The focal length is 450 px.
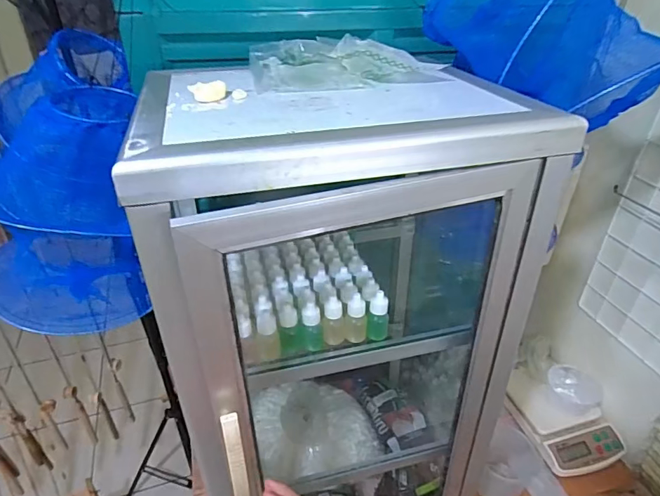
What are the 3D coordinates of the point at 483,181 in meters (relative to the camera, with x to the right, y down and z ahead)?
(0.123, -0.053, 0.360)

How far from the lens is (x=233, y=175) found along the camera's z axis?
1.014 ft

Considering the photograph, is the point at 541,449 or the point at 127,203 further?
the point at 541,449

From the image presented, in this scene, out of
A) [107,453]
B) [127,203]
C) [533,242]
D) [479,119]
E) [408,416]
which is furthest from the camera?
[107,453]

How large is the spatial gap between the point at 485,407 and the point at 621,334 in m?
0.447

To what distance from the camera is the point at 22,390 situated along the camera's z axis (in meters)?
1.081

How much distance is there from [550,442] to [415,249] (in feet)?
1.526

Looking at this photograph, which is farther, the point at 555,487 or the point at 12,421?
the point at 12,421

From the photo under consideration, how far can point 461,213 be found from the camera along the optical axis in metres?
0.673

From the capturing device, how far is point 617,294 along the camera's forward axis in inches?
31.82

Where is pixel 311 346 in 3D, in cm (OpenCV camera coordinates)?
(-2.0, 10.2, 46.8)

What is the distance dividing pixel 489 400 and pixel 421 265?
0.260 meters

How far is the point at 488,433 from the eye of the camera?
56.6 cm

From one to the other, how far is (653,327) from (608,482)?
308 millimetres

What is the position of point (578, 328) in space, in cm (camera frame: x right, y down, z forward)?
(49.9, 16.1, 90.3)

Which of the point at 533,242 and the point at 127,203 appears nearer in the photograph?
the point at 127,203

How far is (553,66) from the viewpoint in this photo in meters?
0.505

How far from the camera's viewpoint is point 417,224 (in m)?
0.698

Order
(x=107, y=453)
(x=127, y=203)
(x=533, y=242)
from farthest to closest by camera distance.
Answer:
1. (x=107, y=453)
2. (x=533, y=242)
3. (x=127, y=203)

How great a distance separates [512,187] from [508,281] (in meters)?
0.102

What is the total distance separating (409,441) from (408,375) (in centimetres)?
39.0

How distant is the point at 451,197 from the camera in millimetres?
358

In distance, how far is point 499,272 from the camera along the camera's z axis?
16.63 inches
